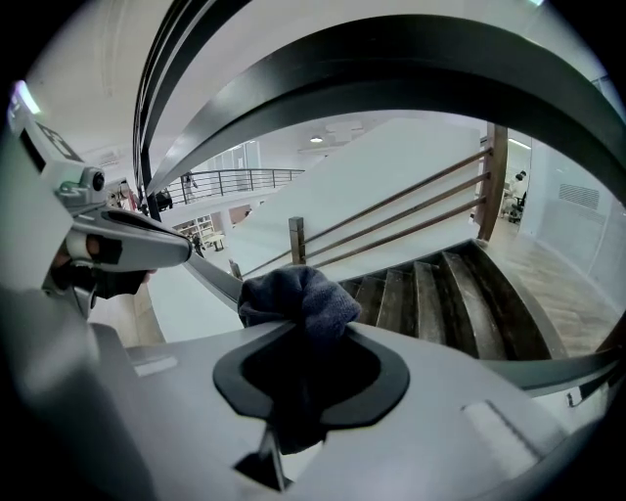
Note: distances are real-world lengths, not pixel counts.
<question>Measure how far pixel (244,269) and pixel (422,235) are from each other. No need to be exact.</question>
<answer>3.4 metres.</answer>
<question>Calculate the distance from pixel (367,250) to pixel (310,275). No need to be exact.</question>
<answer>1.5 metres.</answer>
<question>Estimate the depth separation of pixel (252,271) relative to pixel (264,209). No need to be exact.</question>
<answer>0.8 metres.</answer>
<question>Where along the depth axis is pixel (244,269), counting from the camera? No need to be exact.</question>
<answer>3.2 metres.</answer>
